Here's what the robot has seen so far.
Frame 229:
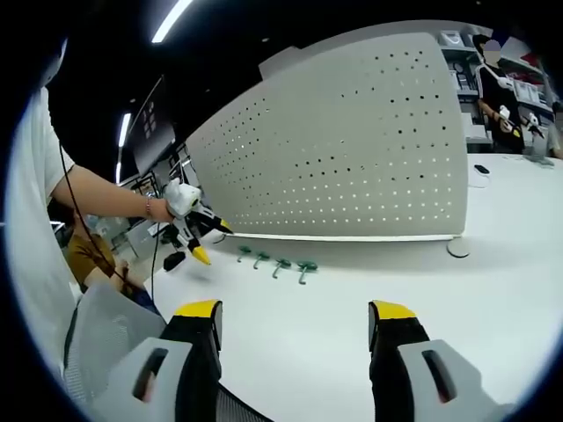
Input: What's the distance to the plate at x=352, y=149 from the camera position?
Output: approximately 11.6 in
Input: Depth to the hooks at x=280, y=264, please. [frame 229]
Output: approximately 15.1 in
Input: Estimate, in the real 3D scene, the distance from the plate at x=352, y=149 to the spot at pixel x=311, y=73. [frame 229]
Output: approximately 6.2 in
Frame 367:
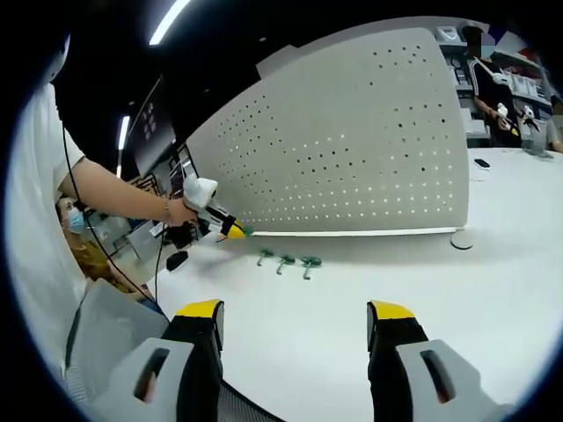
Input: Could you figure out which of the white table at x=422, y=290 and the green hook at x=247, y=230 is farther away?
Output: the green hook
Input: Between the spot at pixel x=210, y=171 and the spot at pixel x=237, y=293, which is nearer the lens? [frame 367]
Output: the spot at pixel x=237, y=293
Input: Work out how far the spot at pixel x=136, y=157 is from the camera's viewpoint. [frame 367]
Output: approximately 32.7 in
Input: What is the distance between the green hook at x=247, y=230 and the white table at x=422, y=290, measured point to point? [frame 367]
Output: approximately 15.8 in
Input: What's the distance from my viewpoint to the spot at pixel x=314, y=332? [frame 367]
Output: approximately 8.2 in
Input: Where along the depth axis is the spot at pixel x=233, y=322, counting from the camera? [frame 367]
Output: approximately 10.4 in
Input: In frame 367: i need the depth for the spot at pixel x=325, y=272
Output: approximately 12.4 in
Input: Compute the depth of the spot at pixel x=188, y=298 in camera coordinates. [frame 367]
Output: approximately 14.0 in
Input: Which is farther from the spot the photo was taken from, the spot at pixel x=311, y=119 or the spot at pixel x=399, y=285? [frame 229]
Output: the spot at pixel x=311, y=119
